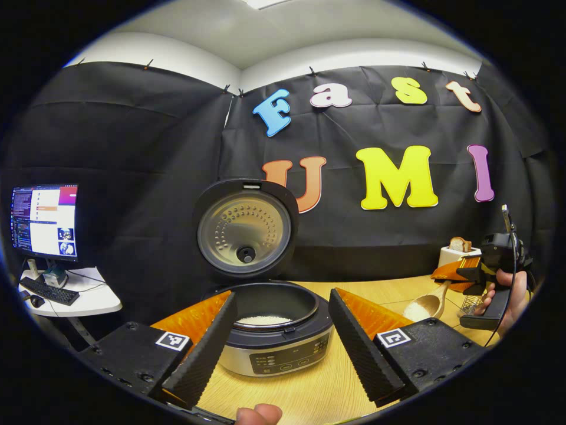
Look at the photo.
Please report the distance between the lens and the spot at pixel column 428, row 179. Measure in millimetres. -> 547 mm
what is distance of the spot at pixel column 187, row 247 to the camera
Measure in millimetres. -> 815 mm
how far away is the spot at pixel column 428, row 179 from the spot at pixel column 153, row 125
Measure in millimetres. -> 1241 mm
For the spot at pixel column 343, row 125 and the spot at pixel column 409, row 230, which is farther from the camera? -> the spot at pixel column 343, row 125
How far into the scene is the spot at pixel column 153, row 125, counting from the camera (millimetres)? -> 655 mm
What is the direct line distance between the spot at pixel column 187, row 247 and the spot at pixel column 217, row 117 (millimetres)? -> 860 mm
